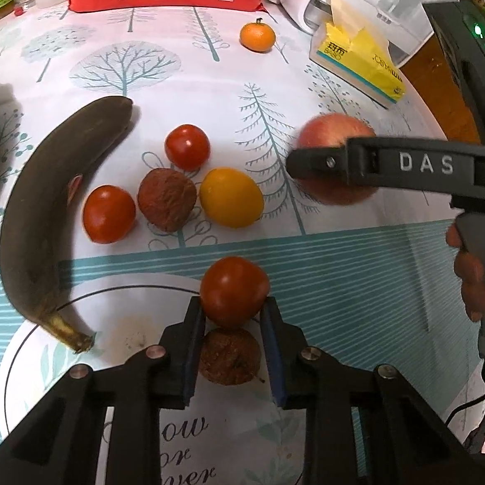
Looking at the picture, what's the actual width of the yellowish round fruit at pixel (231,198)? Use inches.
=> 1.4 inches.
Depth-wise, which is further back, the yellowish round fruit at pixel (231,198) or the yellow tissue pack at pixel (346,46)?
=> The yellow tissue pack.
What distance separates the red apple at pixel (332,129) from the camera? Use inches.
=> 5.3 inches.
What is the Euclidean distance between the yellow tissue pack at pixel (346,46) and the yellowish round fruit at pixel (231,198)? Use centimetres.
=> 27.7 centimetres.
